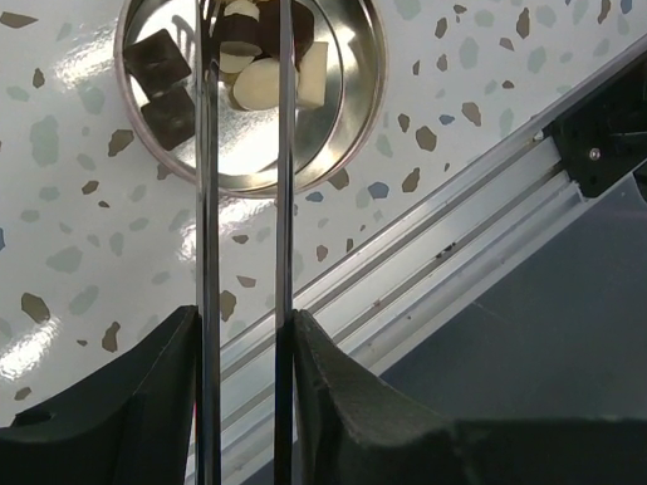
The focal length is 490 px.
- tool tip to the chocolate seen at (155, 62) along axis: 16 centimeters
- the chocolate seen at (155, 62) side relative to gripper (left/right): left
